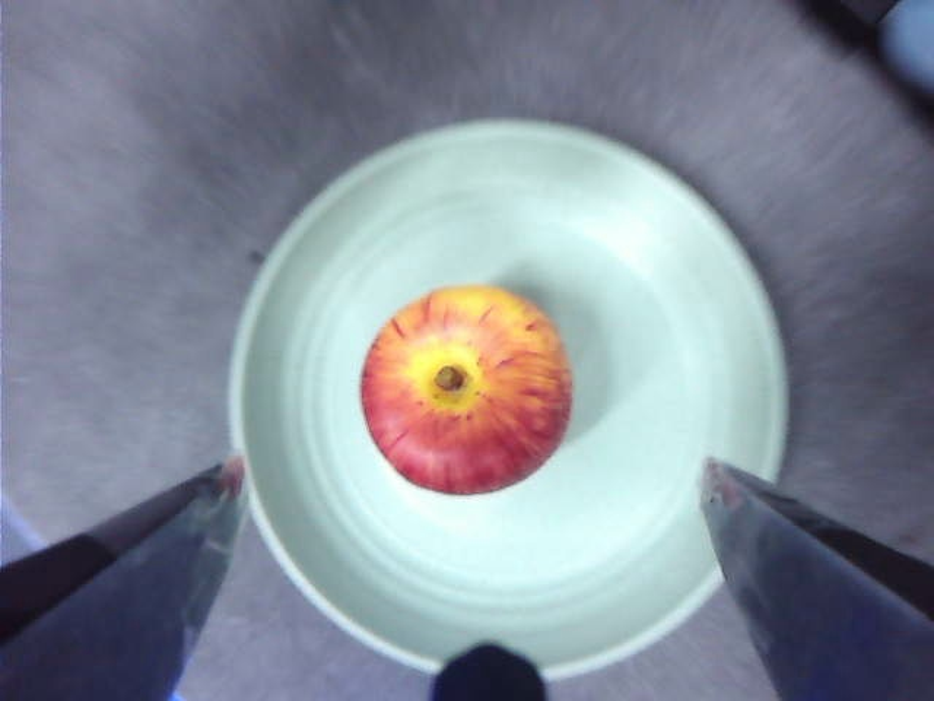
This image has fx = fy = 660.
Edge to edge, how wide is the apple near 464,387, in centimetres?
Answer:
6.4 cm.
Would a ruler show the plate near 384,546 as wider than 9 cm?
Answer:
Yes.
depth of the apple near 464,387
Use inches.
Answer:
7.6 in.
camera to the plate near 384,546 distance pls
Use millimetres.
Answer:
260 mm.
